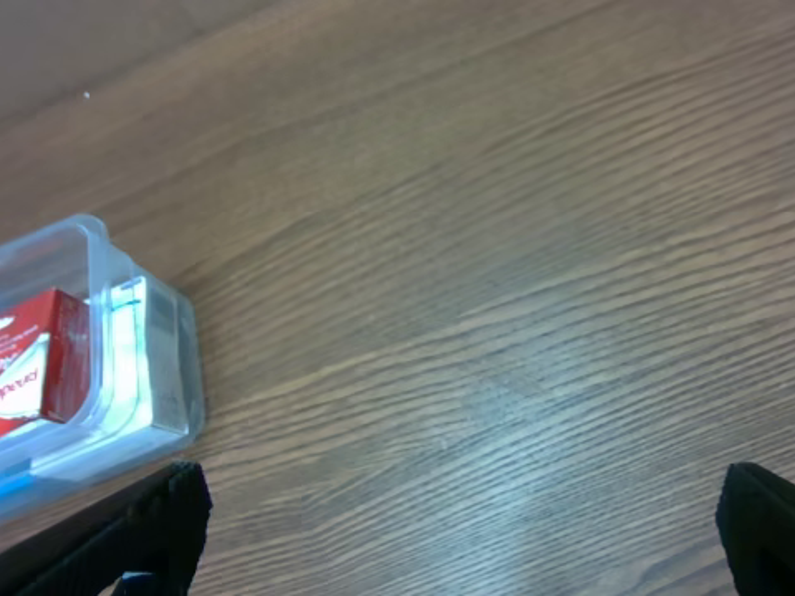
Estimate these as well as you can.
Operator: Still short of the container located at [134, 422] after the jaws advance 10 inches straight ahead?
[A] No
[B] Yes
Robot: A
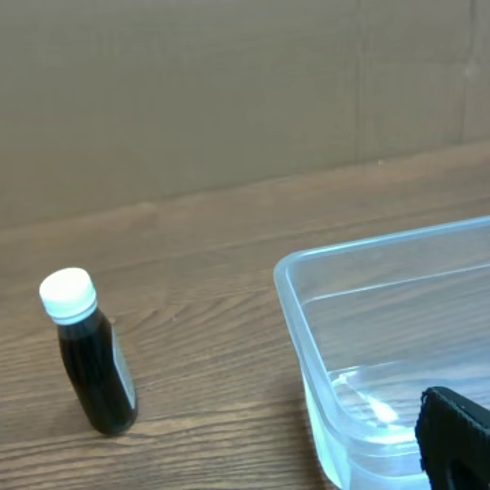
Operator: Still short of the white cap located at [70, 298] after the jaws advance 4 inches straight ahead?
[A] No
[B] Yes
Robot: B
